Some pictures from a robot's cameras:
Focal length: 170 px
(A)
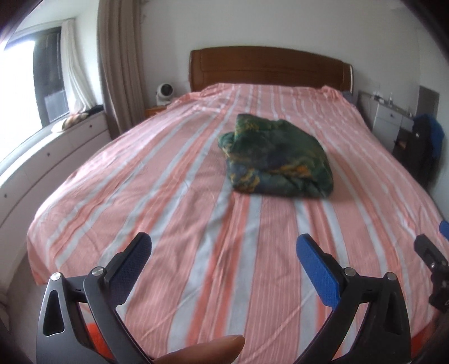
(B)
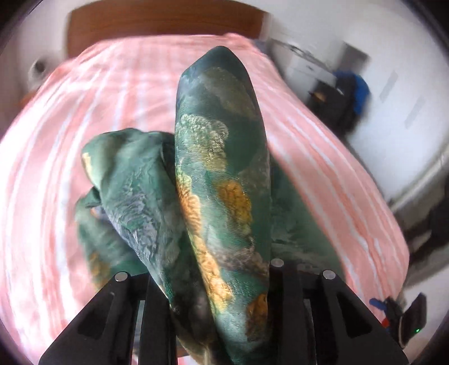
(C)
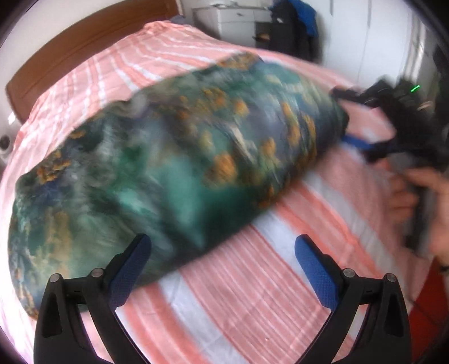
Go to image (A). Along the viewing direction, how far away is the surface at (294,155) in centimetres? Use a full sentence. The distance between the lens and the surface at (294,155) is 37.5 centimeters.
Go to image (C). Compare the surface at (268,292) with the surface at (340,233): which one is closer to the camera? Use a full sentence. Depth-wise, of the surface at (268,292) and the surface at (340,233), the nearer is the surface at (268,292).
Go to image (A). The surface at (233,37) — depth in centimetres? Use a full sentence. Along the camera's viewing axis, the surface at (233,37) is 146.2 centimeters out.
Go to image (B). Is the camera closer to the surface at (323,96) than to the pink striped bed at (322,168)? No
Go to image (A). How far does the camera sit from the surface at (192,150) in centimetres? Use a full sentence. Measured from the camera, the surface at (192,150) is 63.8 centimeters away.
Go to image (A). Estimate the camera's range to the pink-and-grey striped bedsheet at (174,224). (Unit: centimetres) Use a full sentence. From where the picture was taken, the pink-and-grey striped bedsheet at (174,224) is about 36.3 centimeters away.
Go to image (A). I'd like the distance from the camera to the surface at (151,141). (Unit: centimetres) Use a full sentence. The surface at (151,141) sits 73.8 centimeters from the camera.
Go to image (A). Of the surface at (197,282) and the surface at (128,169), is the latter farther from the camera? Yes
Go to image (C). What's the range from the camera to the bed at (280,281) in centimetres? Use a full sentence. By my estimate, the bed at (280,281) is 13.0 centimeters from the camera.
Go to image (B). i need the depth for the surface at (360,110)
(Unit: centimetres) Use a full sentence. Measured from the camera, the surface at (360,110) is 134.1 centimeters away.
